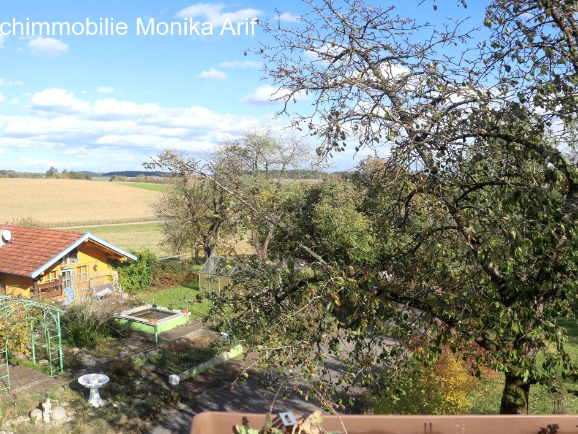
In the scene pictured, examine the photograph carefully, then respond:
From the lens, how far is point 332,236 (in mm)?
22166

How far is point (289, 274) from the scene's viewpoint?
5.65 metres

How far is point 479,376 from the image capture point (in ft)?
16.9

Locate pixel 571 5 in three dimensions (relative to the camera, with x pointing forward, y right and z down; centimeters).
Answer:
(489, 306, -228)

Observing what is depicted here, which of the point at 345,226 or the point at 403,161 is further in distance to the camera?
the point at 345,226

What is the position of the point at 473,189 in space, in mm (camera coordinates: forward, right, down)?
(5418, 2185, -330)

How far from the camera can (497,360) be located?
4.71m

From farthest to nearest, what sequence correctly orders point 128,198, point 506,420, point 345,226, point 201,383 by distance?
point 128,198 → point 345,226 → point 201,383 → point 506,420

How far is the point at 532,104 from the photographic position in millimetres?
5016

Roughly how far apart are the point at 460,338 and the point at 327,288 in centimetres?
154

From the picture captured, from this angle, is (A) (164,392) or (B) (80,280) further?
(B) (80,280)

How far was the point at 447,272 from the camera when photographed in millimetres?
5310

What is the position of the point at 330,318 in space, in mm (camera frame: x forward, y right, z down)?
(4616, 412, 1003)

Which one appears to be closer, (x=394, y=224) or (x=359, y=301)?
(x=359, y=301)

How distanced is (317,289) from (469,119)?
2372 mm

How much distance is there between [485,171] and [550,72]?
1295 millimetres

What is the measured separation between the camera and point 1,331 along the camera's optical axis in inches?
528

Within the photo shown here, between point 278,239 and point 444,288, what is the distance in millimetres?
2322

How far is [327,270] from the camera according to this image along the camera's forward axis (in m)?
4.93

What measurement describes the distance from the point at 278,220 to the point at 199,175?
103 centimetres

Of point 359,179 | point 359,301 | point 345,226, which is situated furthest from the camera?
point 345,226

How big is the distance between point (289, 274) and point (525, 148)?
307 cm

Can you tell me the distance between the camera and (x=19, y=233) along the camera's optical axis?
23051 mm
